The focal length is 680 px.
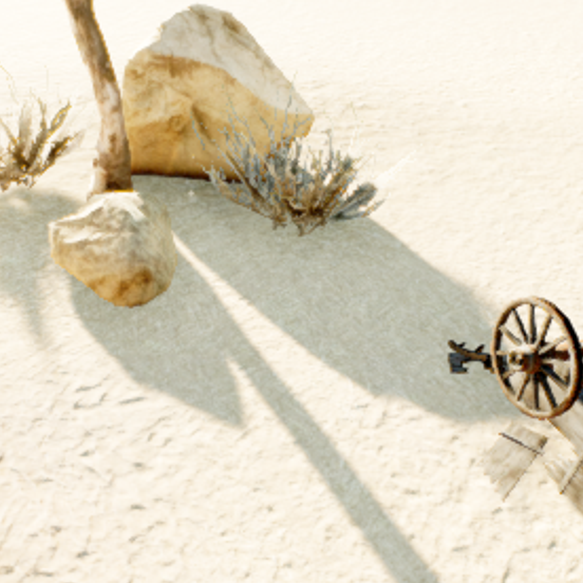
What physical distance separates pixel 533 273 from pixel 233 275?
271 centimetres

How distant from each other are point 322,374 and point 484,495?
1.38 meters

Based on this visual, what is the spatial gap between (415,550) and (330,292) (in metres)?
2.61

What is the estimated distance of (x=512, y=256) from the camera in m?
6.65

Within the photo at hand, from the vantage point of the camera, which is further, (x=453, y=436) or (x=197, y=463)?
(x=453, y=436)

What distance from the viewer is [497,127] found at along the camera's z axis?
974 cm

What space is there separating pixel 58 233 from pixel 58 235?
0.07 ft

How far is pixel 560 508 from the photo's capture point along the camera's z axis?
407cm

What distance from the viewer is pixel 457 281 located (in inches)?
243

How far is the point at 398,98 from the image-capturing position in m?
10.7

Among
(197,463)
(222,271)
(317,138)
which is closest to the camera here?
(197,463)

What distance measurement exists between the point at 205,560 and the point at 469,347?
2777mm

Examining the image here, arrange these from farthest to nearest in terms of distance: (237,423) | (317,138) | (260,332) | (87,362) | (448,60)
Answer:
(448,60), (317,138), (260,332), (87,362), (237,423)

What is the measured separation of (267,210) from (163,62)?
187cm

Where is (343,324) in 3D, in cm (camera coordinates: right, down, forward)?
(39, 28, 549)

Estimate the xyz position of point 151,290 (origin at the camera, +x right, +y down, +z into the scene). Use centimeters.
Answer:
(-114, 1, 534)

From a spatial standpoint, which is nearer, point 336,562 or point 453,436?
point 336,562

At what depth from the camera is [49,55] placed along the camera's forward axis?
11773mm

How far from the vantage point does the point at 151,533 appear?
142 inches

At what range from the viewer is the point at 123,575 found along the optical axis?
3365 mm

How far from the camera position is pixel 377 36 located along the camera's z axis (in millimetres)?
13986

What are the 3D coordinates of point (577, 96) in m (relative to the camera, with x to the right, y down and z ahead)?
(4.29, -2.93, 11.19)

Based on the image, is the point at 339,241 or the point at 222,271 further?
the point at 339,241
